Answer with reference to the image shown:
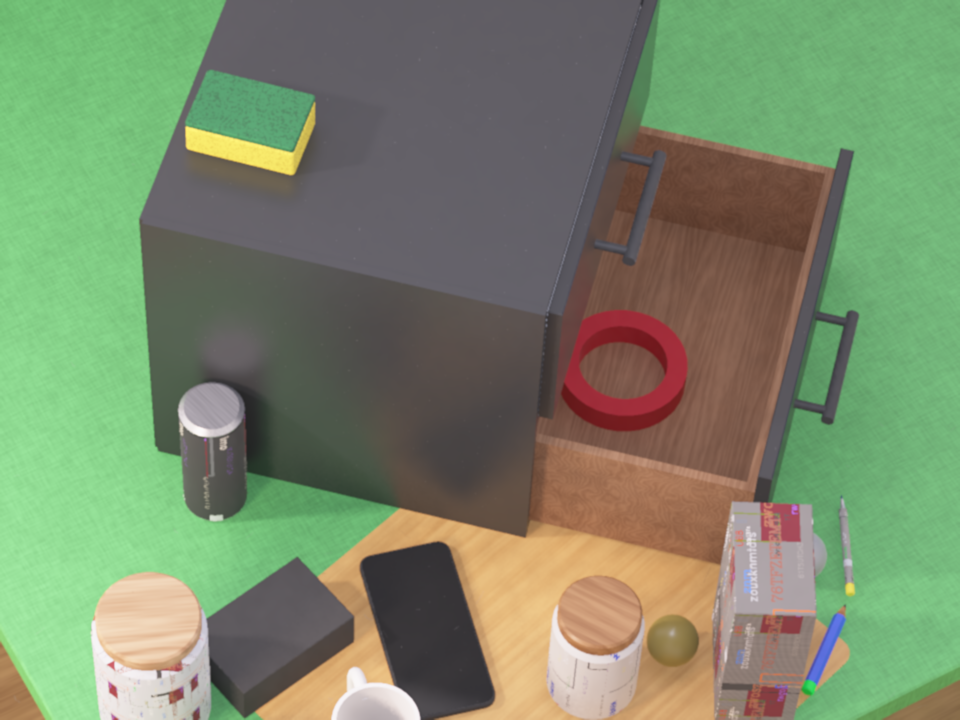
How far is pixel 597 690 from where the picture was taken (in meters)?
2.778

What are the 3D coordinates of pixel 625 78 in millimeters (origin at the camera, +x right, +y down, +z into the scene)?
(117, -226, 2814)

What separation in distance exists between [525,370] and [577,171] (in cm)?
16.2

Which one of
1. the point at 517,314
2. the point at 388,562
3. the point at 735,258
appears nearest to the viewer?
the point at 517,314

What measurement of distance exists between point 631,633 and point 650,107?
0.638 m

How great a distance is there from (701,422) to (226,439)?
424 mm

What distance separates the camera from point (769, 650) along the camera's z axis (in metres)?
2.728

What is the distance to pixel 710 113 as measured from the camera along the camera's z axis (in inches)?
125.70

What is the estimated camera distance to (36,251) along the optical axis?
3.074 m

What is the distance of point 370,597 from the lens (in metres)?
2.872

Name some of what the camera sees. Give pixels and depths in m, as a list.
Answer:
- box (275,636): 2.808 m

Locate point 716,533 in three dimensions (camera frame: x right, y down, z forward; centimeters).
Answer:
(19.3, 14.2, 286.7)

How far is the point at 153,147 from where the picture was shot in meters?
3.146

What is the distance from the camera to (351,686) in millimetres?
2767

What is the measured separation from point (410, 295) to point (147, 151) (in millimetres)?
537

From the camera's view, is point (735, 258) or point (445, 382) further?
point (735, 258)

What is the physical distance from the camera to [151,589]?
8.900ft
